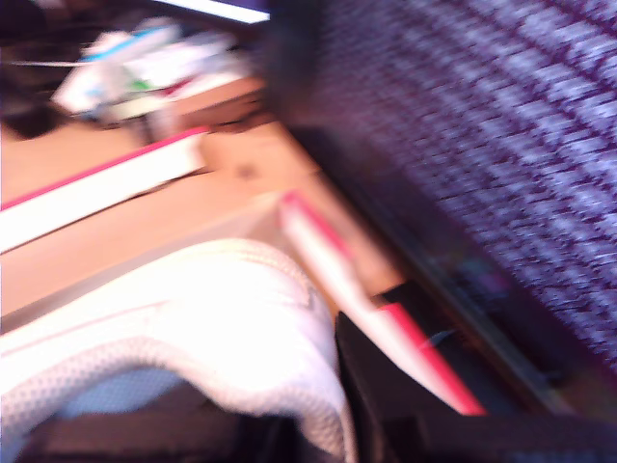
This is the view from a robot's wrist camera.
The image puts the spot at pixel (360, 314) at a depth of 11.0 inches.
Comparing the spot at pixel (416, 282) with the spot at pixel (533, 361), the object at greater depth is the spot at pixel (416, 282).
Relative to the camera, the spot at pixel (138, 91) sits at a depth of 20.4 inches.
The estimated depth of the spot at pixel (146, 67) from the camera is 20.0 inches.
Along the camera's viewing axis, the spot at pixel (339, 52) is 11.2 inches out.
